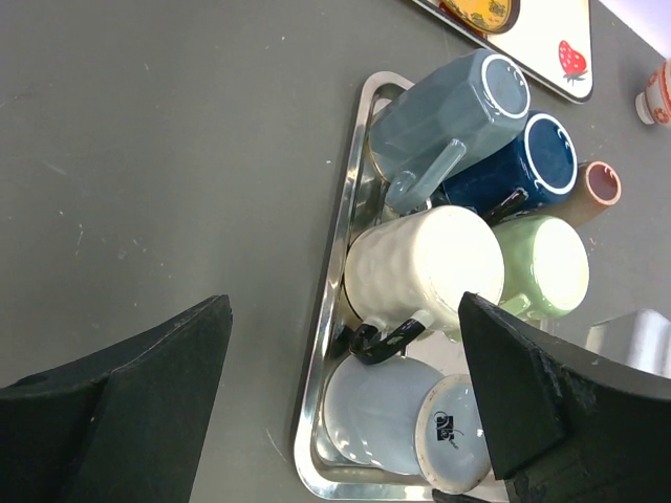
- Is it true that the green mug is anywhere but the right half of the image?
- no
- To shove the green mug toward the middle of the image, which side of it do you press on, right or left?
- right
